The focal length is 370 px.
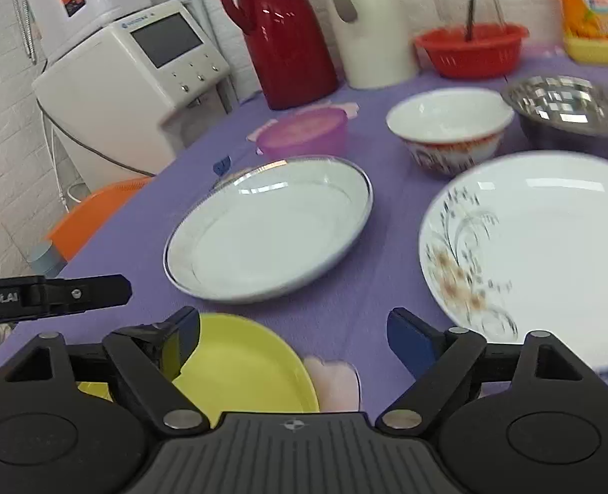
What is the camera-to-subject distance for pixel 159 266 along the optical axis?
339mm

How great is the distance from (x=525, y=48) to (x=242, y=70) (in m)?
0.599

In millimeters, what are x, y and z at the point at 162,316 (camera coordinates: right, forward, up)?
(-112, 281, -56)

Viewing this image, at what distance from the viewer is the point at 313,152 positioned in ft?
1.158

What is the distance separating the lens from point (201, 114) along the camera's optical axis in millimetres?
771

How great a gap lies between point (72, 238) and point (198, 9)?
0.598m

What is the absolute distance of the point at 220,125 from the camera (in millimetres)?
642

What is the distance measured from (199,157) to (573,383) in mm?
547

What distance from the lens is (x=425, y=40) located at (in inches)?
19.95

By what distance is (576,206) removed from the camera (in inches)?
8.16

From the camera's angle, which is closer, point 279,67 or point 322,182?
point 322,182

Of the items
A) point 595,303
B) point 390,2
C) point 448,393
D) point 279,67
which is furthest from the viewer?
point 279,67

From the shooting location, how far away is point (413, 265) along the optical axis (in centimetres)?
24.3

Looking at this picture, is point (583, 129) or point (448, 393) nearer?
point (448, 393)

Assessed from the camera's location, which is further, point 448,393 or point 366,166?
point 366,166

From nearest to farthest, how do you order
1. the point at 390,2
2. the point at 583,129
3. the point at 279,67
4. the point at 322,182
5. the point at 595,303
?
the point at 595,303
the point at 583,129
the point at 322,182
the point at 390,2
the point at 279,67

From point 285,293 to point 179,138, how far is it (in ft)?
1.951

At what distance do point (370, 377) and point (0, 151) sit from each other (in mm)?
1030

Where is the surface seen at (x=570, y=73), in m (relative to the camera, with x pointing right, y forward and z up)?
(0.389, 0.395, 0.241)

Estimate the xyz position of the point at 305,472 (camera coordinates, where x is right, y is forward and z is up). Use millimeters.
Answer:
(0, 47, -33)

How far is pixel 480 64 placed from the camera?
17.15 inches

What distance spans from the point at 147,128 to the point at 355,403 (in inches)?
26.58

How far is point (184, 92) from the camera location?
64.3 cm
